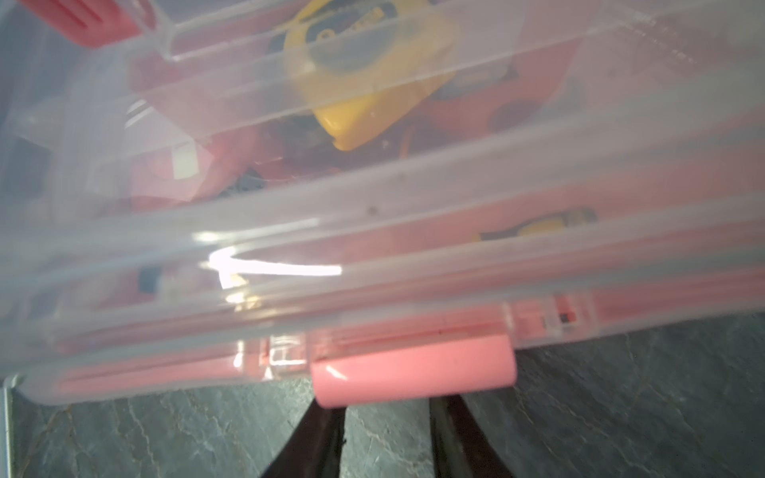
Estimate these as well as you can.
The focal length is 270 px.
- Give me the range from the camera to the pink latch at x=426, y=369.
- It's about 5.9 cm away.
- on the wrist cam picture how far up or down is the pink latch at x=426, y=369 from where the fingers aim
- 3.6 cm up relative to the gripper axis.
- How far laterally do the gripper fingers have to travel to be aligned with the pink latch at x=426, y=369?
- Approximately 0.9 cm right.
